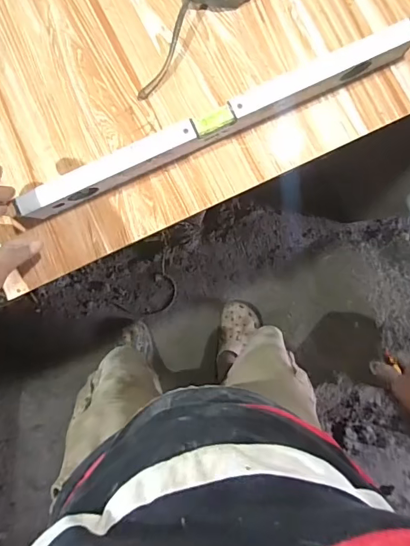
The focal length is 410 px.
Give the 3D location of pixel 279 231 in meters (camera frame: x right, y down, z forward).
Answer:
(0.245, -0.150, 1.367)

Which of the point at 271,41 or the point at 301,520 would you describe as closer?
the point at 301,520

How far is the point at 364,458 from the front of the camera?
55.69 inches

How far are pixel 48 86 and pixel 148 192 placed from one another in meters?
0.178

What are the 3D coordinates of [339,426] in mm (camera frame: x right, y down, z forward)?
(397, 433, 1340)

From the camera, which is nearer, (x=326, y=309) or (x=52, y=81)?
(x=52, y=81)

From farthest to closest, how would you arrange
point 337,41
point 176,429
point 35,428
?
point 35,428 > point 337,41 > point 176,429

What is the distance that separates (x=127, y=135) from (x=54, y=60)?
0.130m

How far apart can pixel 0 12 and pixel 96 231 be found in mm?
298

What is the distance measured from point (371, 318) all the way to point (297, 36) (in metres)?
0.979

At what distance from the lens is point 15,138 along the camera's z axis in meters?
0.463

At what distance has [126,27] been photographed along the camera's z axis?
441 mm

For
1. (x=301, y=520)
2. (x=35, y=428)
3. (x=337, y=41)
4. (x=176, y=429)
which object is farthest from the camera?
(x=35, y=428)

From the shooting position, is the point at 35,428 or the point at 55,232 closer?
the point at 55,232

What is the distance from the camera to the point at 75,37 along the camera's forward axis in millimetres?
448

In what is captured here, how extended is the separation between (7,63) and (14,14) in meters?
0.064

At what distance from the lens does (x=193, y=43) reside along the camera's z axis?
43.8 centimetres

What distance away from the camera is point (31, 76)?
0.456 m

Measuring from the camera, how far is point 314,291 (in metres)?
1.335

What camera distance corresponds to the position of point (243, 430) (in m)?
0.368

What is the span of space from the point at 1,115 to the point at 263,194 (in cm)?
99.9

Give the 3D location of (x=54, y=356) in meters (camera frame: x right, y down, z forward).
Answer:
(-0.508, 0.262, 1.469)

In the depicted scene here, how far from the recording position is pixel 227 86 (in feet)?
1.445
